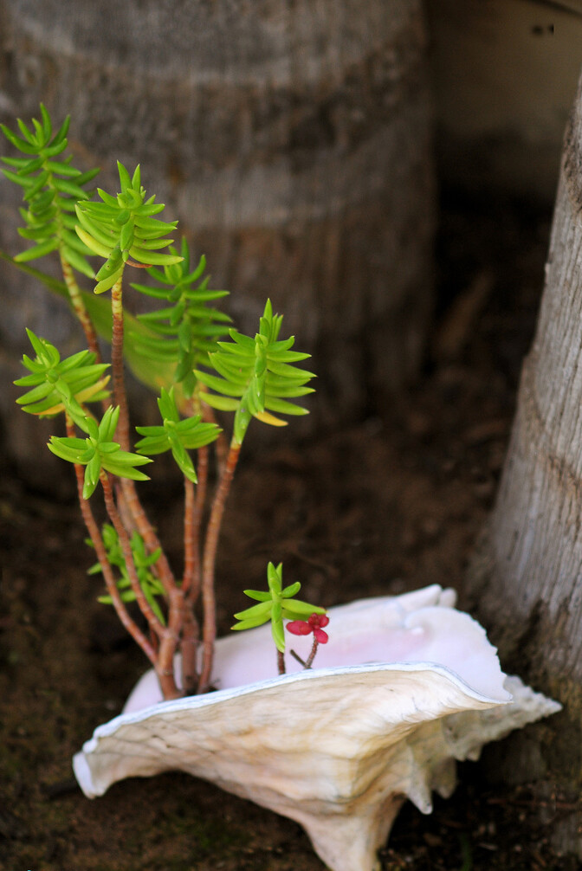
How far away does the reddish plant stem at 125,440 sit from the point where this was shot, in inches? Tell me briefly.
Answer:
In camera coordinates, the reddish plant stem at 125,440 has a depth of 24.7 in.
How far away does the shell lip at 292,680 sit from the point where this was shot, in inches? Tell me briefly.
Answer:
In camera coordinates, the shell lip at 292,680 has a depth of 22.7 in.
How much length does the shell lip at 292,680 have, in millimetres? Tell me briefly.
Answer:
The real-world length of the shell lip at 292,680 comes to approximately 168 mm.
